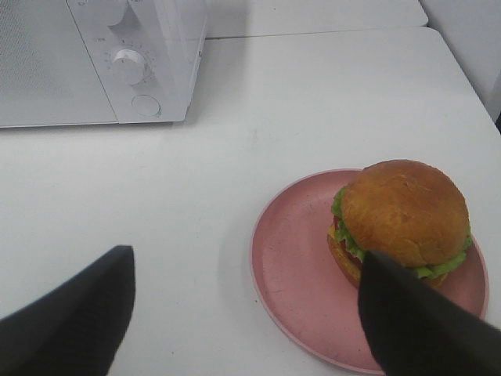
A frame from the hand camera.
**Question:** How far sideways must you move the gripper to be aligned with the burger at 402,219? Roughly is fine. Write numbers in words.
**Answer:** Right twelve centimetres.

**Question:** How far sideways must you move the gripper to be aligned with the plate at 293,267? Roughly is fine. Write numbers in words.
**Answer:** Right five centimetres.

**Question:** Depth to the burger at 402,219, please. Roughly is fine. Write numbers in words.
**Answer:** Thirty-one centimetres.

